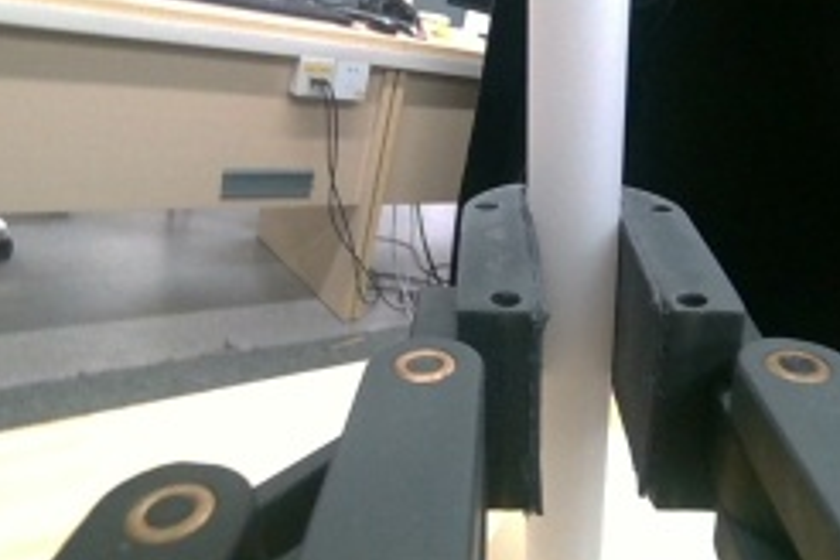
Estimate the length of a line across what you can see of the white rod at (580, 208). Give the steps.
Actual size ≈ 1.2 cm
Edges: (532, 208), (621, 208)
Size in pixels = 621 - 532 = 89 px
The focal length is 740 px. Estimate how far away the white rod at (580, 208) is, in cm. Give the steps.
Depth = focal length * actual size / size in pixels = 740 * 1.2 / 89 = 10.0 cm
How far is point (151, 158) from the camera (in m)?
1.493
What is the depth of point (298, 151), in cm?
169.3
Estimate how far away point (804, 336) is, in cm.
136.2
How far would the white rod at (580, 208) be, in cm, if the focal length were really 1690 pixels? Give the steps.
Depth = focal length * actual size / size in pixels = 1690 * 1.2 / 89 = 22.8 cm
